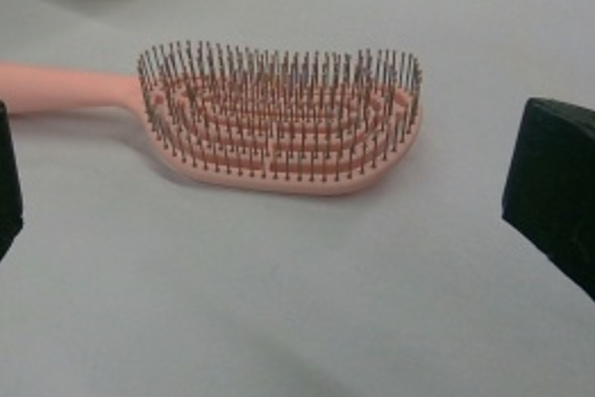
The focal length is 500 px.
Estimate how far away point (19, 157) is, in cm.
23.4
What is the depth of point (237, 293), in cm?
16.6
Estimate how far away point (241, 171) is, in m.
0.203
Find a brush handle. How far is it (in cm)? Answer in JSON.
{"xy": [30, 87], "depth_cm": 23.6}
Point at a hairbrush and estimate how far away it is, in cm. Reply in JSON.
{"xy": [285, 121], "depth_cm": 20.7}
